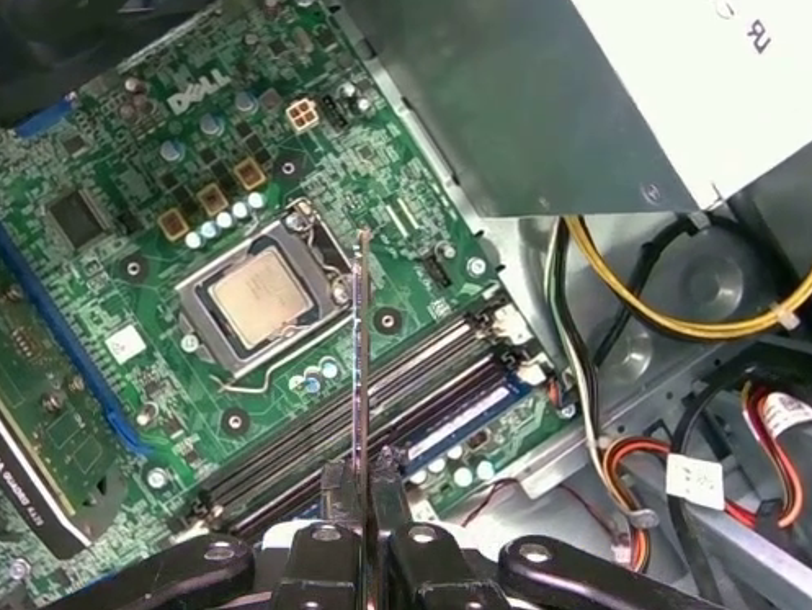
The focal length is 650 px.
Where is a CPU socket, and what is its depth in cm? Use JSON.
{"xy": [263, 301], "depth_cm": 26.0}
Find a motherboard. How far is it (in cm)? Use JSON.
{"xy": [85, 308], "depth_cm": 26.3}
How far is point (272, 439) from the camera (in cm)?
26.3
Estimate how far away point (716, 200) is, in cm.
13.0
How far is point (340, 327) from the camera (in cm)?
26.7
